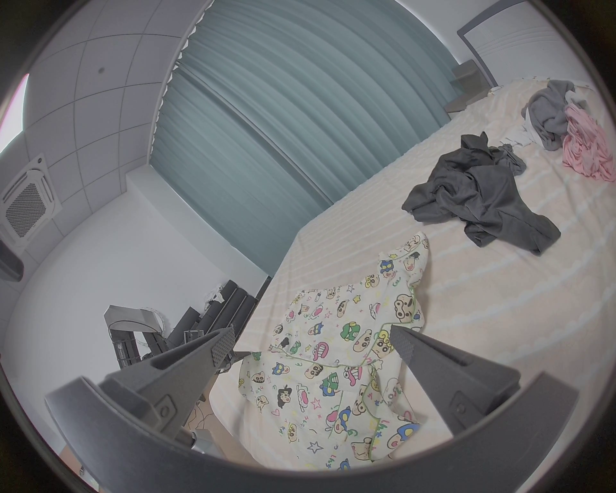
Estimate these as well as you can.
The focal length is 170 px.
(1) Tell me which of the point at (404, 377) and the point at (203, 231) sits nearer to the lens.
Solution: the point at (404, 377)
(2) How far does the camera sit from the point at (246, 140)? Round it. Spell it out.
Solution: one hundred forty-two centimetres
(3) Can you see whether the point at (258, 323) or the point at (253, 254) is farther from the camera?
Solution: the point at (253, 254)
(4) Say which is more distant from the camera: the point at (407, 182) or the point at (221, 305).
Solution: the point at (221, 305)
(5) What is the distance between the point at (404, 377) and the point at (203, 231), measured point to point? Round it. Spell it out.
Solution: two hundred seventy-one centimetres
